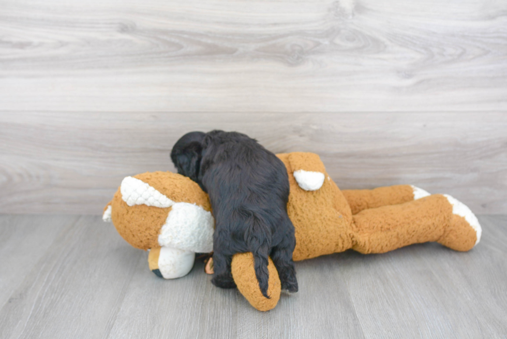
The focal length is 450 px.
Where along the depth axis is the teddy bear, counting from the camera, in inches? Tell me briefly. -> Maybe 28.5 inches.
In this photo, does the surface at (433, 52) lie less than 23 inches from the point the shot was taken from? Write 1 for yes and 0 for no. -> 0
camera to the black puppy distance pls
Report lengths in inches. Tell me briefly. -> Roughly 25.4 inches from the viewpoint.
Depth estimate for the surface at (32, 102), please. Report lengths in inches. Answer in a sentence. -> The depth is 33.9 inches.
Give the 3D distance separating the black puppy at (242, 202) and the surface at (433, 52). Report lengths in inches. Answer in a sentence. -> It comes to 18.6 inches.
